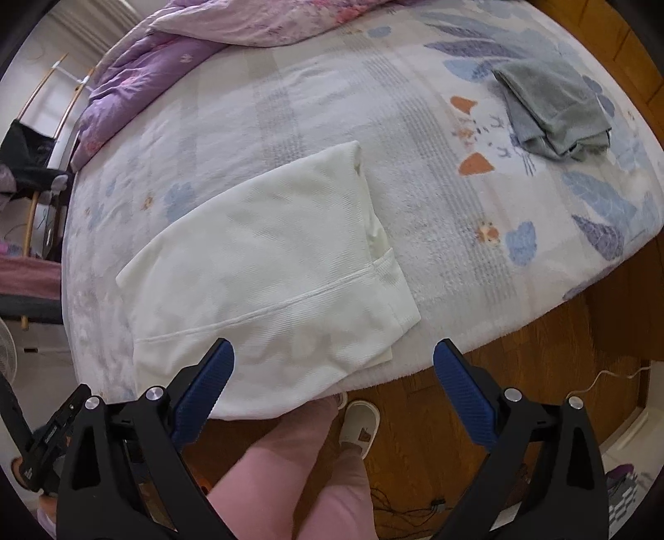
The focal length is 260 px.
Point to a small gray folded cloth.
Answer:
[556,112]

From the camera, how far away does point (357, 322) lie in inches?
12.45

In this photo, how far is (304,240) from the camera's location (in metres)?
0.335

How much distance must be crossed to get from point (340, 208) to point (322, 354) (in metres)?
0.192

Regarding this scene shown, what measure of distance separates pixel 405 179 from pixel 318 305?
0.212 metres

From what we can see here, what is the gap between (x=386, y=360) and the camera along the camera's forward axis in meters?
0.316

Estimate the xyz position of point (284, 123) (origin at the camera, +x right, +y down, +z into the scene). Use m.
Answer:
(-0.086, -0.265, 0.403)

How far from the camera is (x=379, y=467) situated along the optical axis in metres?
0.764

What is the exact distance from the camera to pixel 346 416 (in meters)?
0.778

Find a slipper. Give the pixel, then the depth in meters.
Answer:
[361,424], 0.756 meters

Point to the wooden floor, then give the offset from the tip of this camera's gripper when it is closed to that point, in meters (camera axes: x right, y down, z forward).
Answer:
[540,332], offset (0.739, 0.187, 0.540)

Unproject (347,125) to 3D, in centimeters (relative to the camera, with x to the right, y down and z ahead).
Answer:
(2.4, -23.8, 37.4)

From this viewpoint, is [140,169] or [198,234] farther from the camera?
[140,169]

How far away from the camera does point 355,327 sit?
316mm

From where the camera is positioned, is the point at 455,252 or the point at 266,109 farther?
the point at 266,109

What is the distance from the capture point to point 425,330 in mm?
313

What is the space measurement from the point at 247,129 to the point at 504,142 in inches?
18.19

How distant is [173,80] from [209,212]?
1.957ft

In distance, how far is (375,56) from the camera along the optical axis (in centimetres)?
39.0

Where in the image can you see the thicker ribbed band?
(394, 291)
